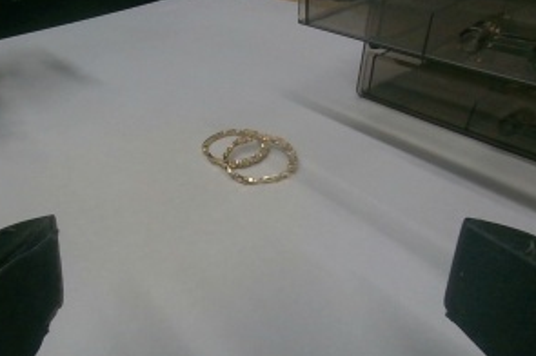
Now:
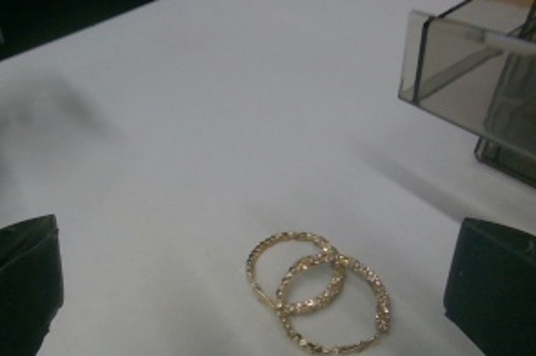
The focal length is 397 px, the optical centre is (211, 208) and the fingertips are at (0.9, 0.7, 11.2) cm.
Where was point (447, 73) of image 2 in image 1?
[328, 10]
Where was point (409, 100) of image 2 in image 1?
[304, 22]
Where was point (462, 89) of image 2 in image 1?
[341, 18]
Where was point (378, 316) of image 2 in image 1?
[289, 164]
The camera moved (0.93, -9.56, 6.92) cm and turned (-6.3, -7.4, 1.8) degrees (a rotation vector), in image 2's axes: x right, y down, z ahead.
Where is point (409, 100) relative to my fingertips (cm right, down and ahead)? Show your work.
Same point in image 1: (304, 22)
Lens distortion: small
Without the rotation = (304, 22) rotated by (6.3, 7.4, -1.8) degrees = (361, -48)
Shift in y = -48 - 100 = -148 px
Pixels from centre = -48 - 208 = -256 px
Depth = (focal length × move down - pixels from centre × move ahead) / shift = (397 × (-9.56) - (-256) × 6.92) / (-148) = (-3795.32 - (-1771.52)) / (-148) = -2023.8 / (-148) = 13.7 cm
Right of the camera = (x - centre x) × depth / focal length = (409 - 211) × 13.7 / 397 = 6.8 cm
Down from the camera = (y - centre y) × depth / focal length = (100 - 208) × 13.7 / 397 = -3.7 cm
Offset = (right, down, depth) - fingertips = (6.8, -3.7, 13.7) - (0.9, 0.7, 11.2) = (5.9, -4.4, 2.5) cm
Between the fingers? no
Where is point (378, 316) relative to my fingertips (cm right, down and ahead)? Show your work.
Same point in image 1: (289, 164)
Lens distortion: small
Without the rotation = (289, 164) rotated by (6.3, 7.4, -1.8) degrees = (344, 113)
Shift in y = 113 - 316 = -203 px
Pixels from centre = 113 - 208 = -95 px
Depth = (focal length × move down - pixels from centre × move ahead) / shift = (397 × (-9.56) - (-95) × 6.92) / (-203) = (-3795.32 - (-657.4)) / (-203) = -3137.92 / (-203) = 15.5 cm
Right of the camera = (x - centre x) × depth / focal length = (378 - 211) × 15.5 / 397 = 6.5 cm
Down from the camera = (y - centre y) × depth / focal length = (316 - 208) × 15.5 / 397 = 4.2 cm
Offset = (right, down, depth) - fingertips = (6.5, 4.2, 15.5) - (0.9, 0.7, 11.2) = (5.6, 3.5, 4.3) cm
Between the fingers? no
